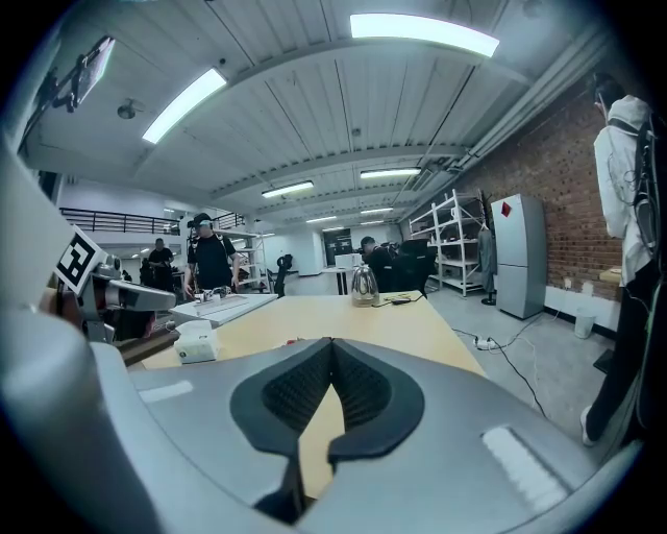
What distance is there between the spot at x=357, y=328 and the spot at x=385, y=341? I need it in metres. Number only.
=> 0.138
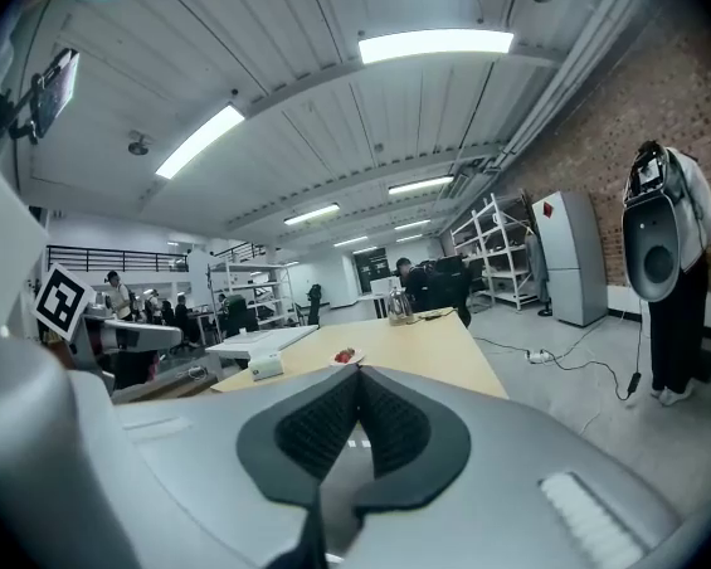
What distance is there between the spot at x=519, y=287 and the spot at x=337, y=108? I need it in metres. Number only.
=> 3.648
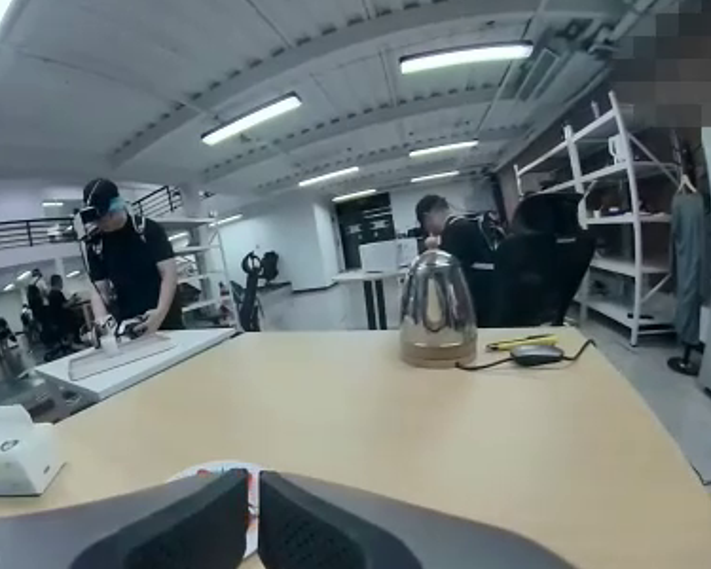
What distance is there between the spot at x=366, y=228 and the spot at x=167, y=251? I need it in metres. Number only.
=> 4.458
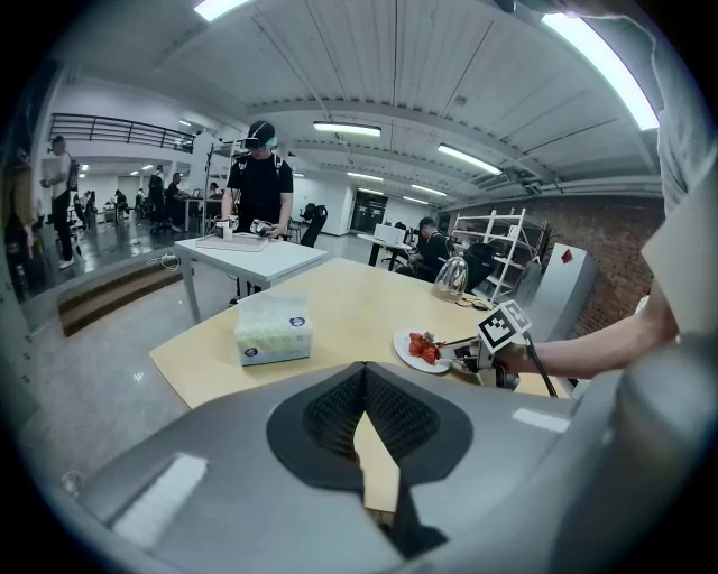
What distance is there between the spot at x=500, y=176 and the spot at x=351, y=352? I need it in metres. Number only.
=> 4.272
